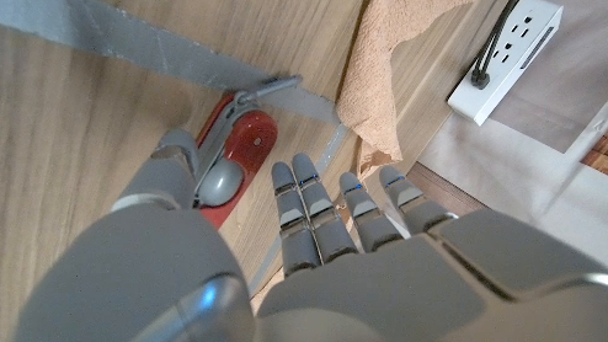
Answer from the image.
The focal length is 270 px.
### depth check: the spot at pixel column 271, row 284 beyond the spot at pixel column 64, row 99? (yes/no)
yes

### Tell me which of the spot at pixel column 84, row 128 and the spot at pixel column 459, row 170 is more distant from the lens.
the spot at pixel column 459, row 170

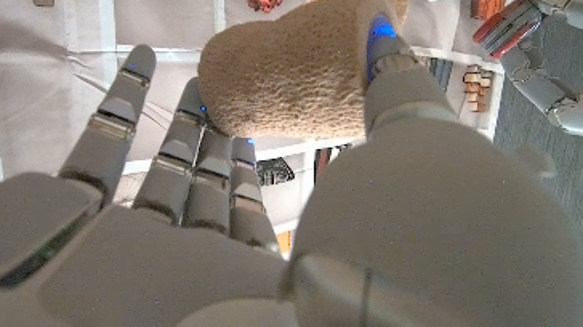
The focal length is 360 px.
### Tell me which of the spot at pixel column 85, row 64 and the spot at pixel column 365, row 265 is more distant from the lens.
the spot at pixel column 85, row 64

